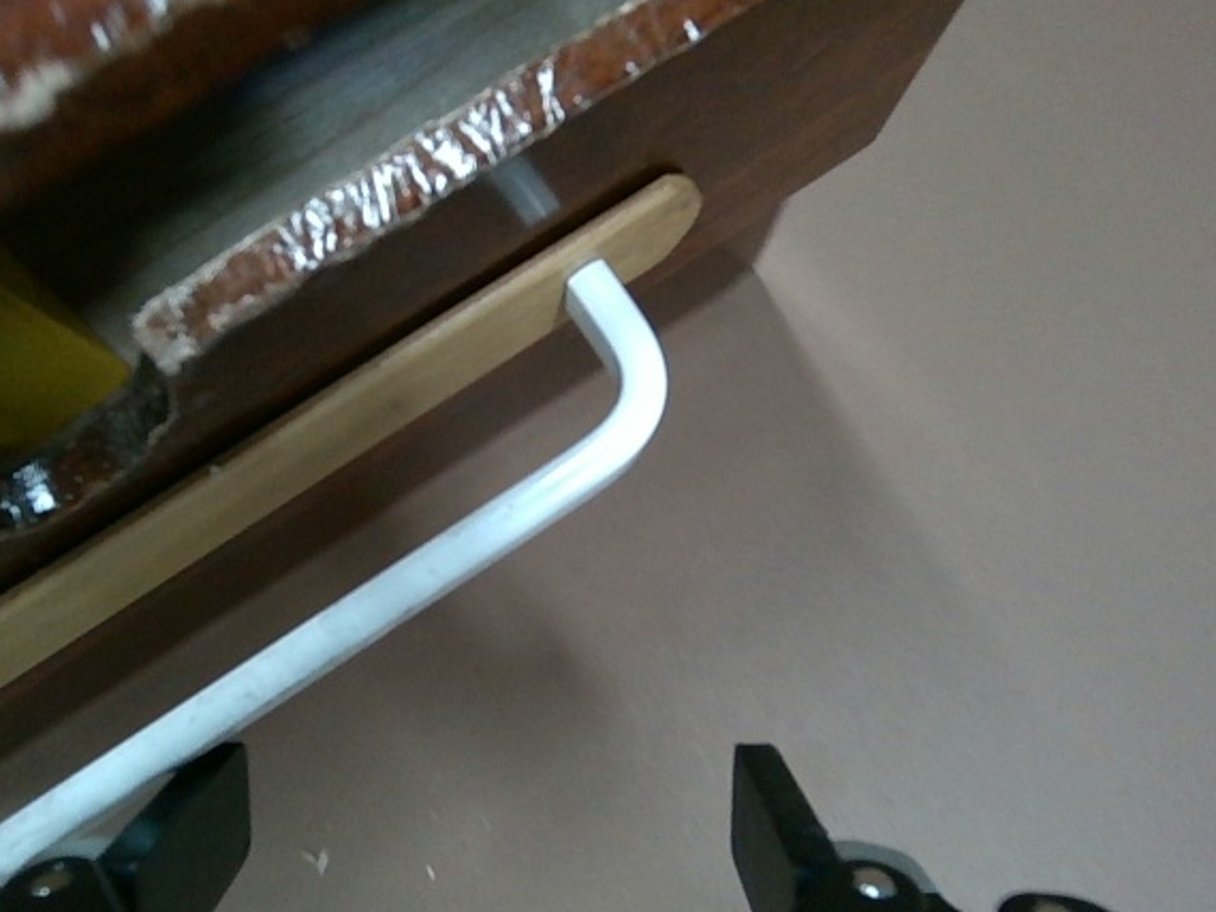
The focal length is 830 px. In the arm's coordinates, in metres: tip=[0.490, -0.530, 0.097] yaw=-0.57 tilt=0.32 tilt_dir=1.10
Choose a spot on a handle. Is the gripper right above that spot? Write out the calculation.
Handle: at (603, 310)
Going straight down, the gripper lands at: (522, 740)
Error right in the picture ≈ 0.025 m
Error up in the picture ≈ 0.086 m
Picture right, in the arm's axes = (cos(yaw), sin(yaw)) = (cos(-0.57), sin(-0.57)) = (0.842, -0.540)
Picture up, in the arm's axes = (-sin(yaw), cos(yaw)) = (0.540, 0.842)
Move = error right × picture right + error up × picture up = 0.025 × (0.842, -0.540) + 0.086 × (0.540, 0.842) = (0.067, 0.059) m
Goal = tip + move = (0.490, -0.530) + (0.067, 0.059) = (0.557, -0.471) m
Distance to move = √(0.067² + 0.059²) = 0.089 m
Lined up (within 0.02 m)? 0.089 ≥ 0.02, so no
